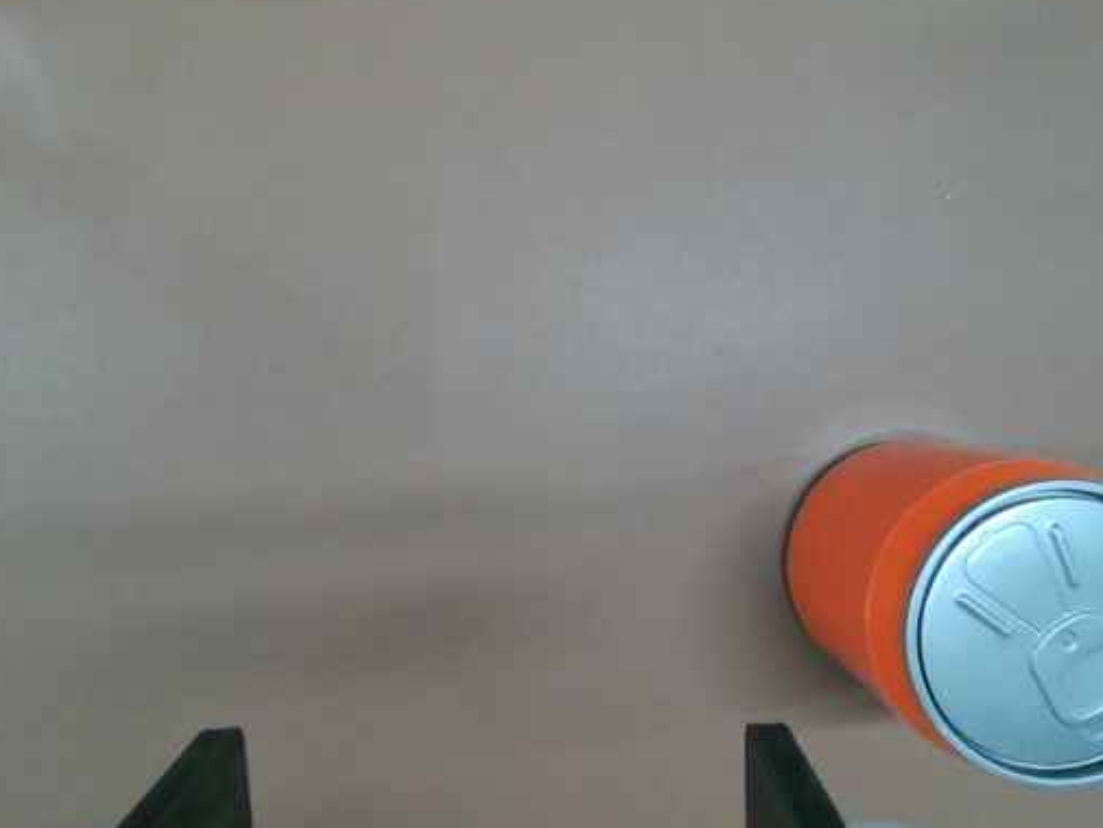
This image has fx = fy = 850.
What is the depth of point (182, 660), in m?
0.65
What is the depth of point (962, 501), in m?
0.46
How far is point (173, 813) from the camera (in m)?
0.12
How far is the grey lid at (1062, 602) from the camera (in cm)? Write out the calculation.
Physical span ≈ 16.4 cm
Opposite edges: (1062, 481), (1062, 785)
Span in pixels = 785 − 481 = 304 px
Distance from the camera = focal length × physical span ÷ span in pixels = 850 × 16.4 ÷ 304 = 45.9 cm
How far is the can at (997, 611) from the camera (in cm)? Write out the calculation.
Physical span ≈ 16.5 cm
Opposite edges: (932, 742), (1070, 466)
Span in pixels = √((1070 − 932)² + (742 − 466)²) = 309 px
Distance from the camera = focal length × physical span ÷ span in pixels = 850 × 16.5 ÷ 309 = 45.4 cm
